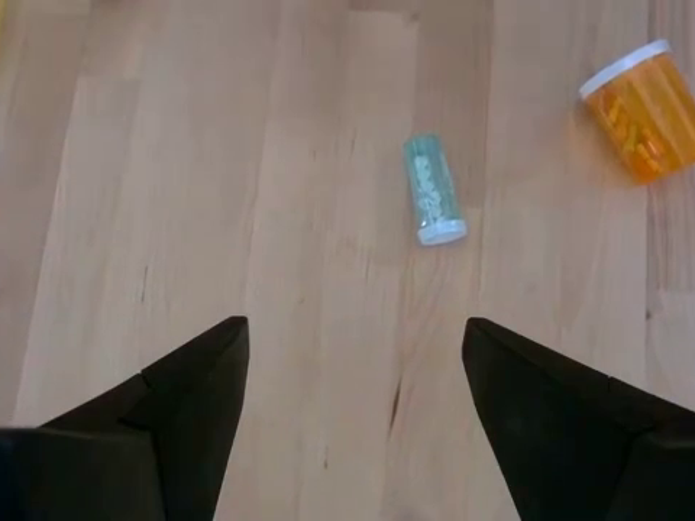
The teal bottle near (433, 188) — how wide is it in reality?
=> About 0.025 metres, judging by the image.
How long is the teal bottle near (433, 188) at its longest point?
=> I'd put the teal bottle near (433, 188) at 0.069 metres.
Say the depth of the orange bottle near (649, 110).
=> Depth: 0.252 metres.
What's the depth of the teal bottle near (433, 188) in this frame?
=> I'd estimate 0.276 metres.
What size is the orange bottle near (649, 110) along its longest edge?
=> Around 0.070 metres long.
